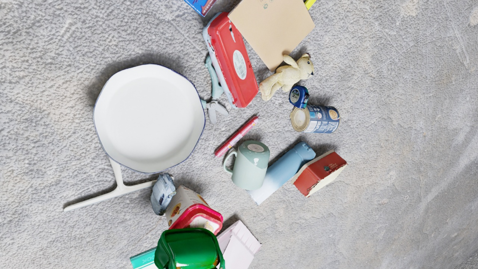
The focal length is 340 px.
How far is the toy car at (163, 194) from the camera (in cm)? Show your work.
Edge pixels: (172, 177), (153, 211)
True size across the view ≈ 9.0 cm
Size in pixels = sqrt((172 - 153)^2 + (211 - 177)^2) = 39 px
Depth = focal length * true size / size in pixels = 340 * 9.0 / 39 = 78.5 cm
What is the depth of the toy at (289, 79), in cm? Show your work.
Edge pixels: (259, 89), (310, 56)
True size across the view ≈ 14.2 cm
Size in pixels = sqrt((310 - 259)^2 + (89 - 56)^2) = 61 px
Depth = focal length * true size / size in pixels = 340 * 14.2 / 61 = 79.1 cm
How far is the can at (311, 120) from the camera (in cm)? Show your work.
Edge pixels: (290, 117), (340, 119)
True size across the view ≈ 13.2 cm
Size in pixels = sqrt((340 - 290)^2 + (119 - 117)^2) = 50 px
Depth = focal length * true size / size in pixels = 340 * 13.2 / 50 = 89.8 cm
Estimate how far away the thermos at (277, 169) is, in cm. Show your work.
Edge pixels: (251, 197), (310, 146)
True size across the view ≈ 21.7 cm
Size in pixels = sqrt((310 - 251)^2 + (197 - 146)^2) = 78 px
Depth = focal length * true size / size in pixels = 340 * 21.7 / 78 = 94.6 cm
